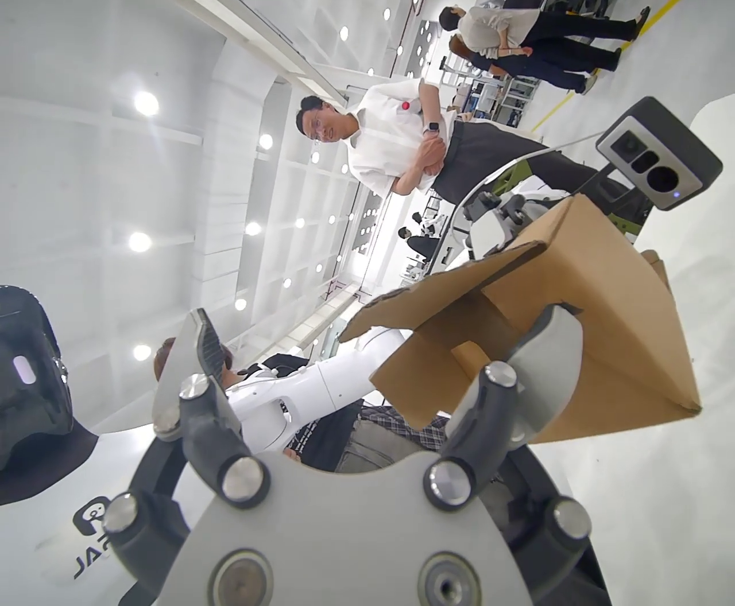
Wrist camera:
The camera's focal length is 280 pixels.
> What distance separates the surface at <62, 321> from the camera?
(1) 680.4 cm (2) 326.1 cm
2
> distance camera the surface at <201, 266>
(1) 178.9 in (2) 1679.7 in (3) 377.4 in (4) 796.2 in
1
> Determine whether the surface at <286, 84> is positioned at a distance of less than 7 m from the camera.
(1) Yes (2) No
1
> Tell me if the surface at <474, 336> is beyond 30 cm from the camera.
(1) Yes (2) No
2
